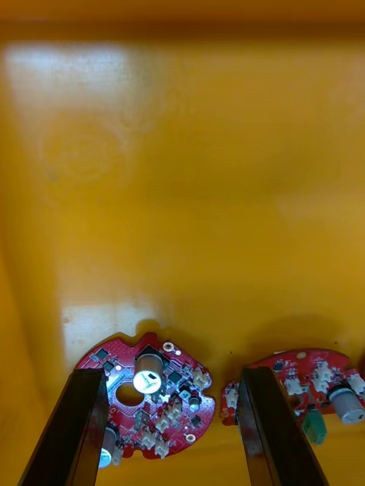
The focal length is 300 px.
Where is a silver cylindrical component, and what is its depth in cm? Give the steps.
Pixel: (147, 372)
Opposite edges: (147, 355), (147, 393)
Span in the image = 393 - 355 = 38 px
Physical span ≈ 2.0 cm
Distance = focal length * physical span / span in the image = 300 * 2.0 / 38 = 15.8 cm
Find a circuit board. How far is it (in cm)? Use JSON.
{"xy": [167, 421], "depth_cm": 17.8}
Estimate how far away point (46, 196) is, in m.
0.142
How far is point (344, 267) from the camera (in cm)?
17.2
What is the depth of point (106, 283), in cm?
16.1
